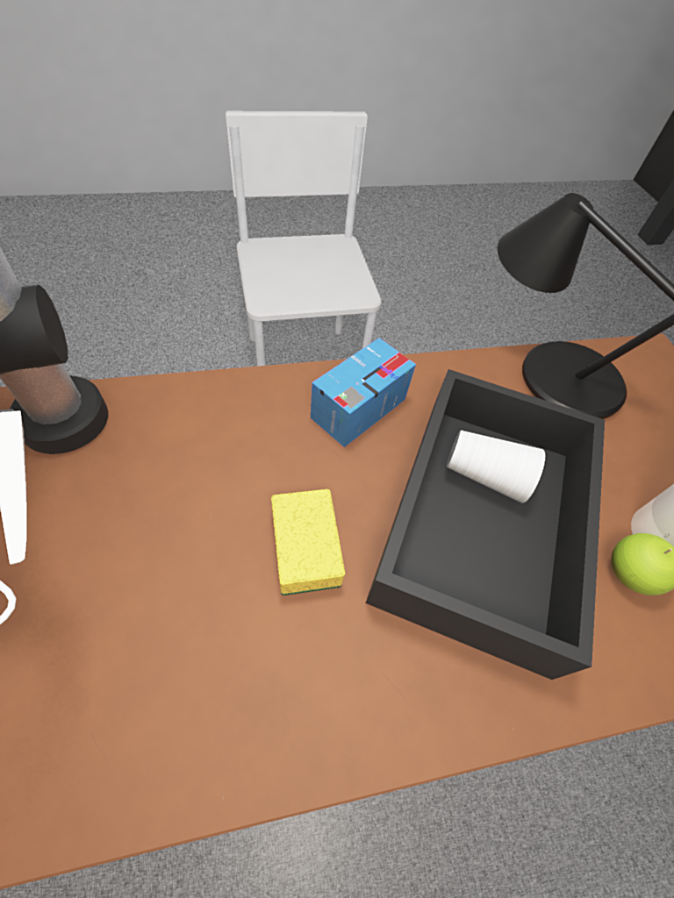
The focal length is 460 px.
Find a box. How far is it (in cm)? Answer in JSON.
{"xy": [361, 391], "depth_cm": 56.5}
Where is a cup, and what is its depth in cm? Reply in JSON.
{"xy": [498, 464], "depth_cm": 53.4}
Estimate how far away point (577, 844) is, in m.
1.120
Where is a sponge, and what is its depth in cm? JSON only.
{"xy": [306, 542], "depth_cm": 48.3}
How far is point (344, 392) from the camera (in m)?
0.562
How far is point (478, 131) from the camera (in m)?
2.723
